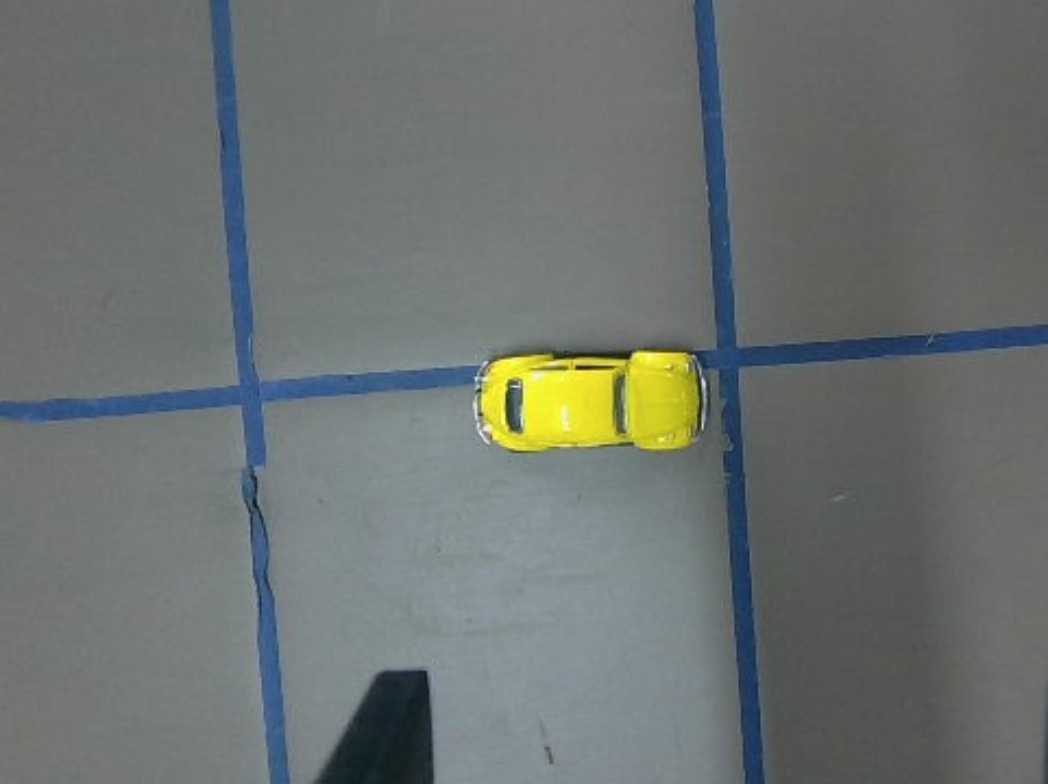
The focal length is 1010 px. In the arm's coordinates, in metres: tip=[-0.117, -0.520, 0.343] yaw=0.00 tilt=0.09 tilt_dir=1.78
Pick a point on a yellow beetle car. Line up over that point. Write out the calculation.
Yellow beetle car: at (643, 399)
Where the gripper would land: (692, 442)
Offset right in the image ~ -0.022 m
Offset up in the image ~ 0.021 m
Image right, in the arm's axes = (cos(yaw), sin(yaw)) = (cos(0.00), sin(0.00)) = (1.000, 0.000)
Image up, in the arm's axes = (-sin(yaw), cos(yaw)) = (0.000, 1.000)
Move = offset right * image right + offset up * image up = -0.022 * (1.000, 0.000) + 0.021 * (0.000, 1.000) = (-0.022, 0.021) m
New position = tip + move = (-0.117, -0.520) + (-0.022, 0.021) = (-0.139, -0.499) m
Distance to move = sqrt((-0.022)**2 + 0.021**2) = 0.030 m
Lined up to begin with (within 0.02 m)? 0.030 >= 0.02, so no
